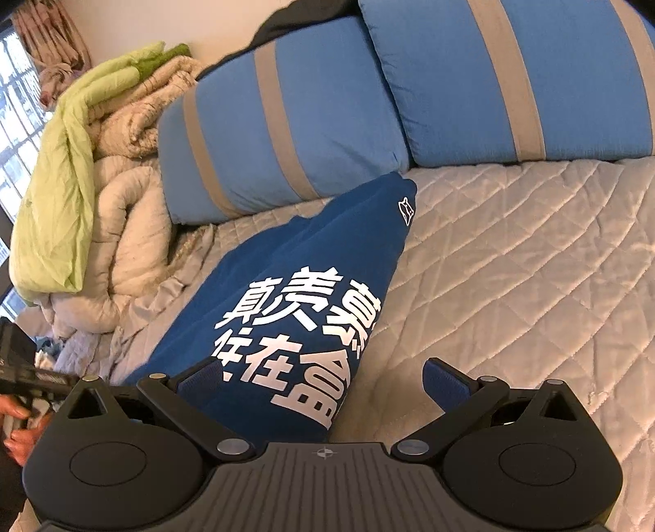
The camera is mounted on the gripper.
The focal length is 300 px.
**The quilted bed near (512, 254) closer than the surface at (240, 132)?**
Yes

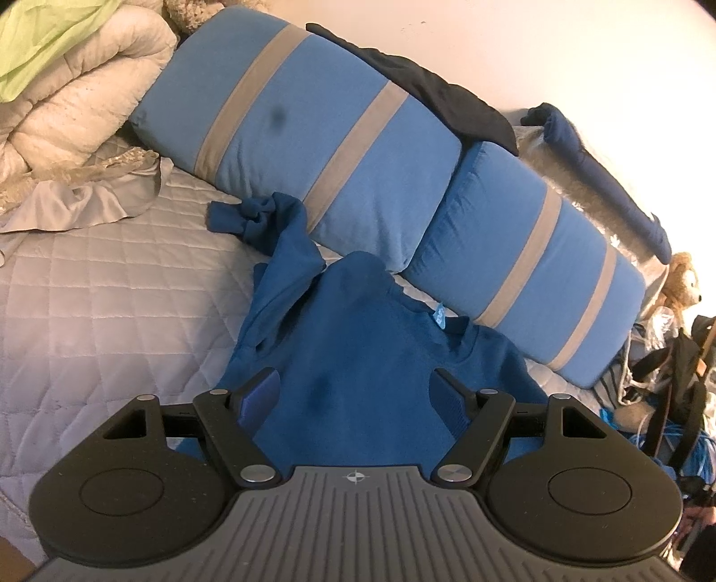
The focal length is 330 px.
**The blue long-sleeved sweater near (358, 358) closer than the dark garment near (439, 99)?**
Yes

